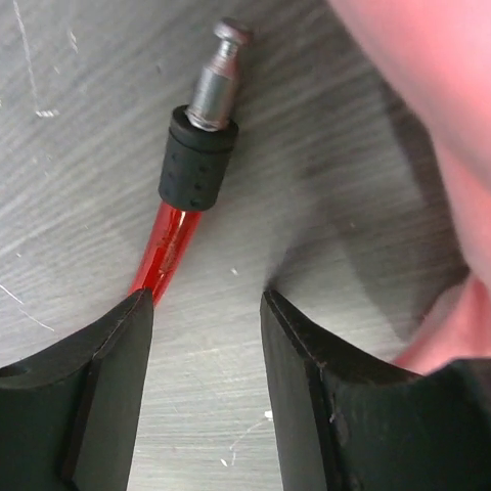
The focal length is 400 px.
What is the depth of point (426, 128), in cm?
9.6
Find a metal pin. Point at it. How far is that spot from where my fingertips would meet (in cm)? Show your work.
Where the fingertips would meet: at (206, 298), depth ≈ 14.9 cm
Metal pin: at (210, 109), depth ≈ 10.1 cm
Forward = object depth − fingertip depth = 10.1 − 14.9 = -4.8 cm
Right of the fingertips ≈ 0.2 cm
Down from the fingertips ≈ -5.3 cm
Distance = √(forward² + right² + down²) = √((-4.8)² + 0.2² + (-5.3)²) = 7.2 cm
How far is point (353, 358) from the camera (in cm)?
8.3
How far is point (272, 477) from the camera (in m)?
0.254
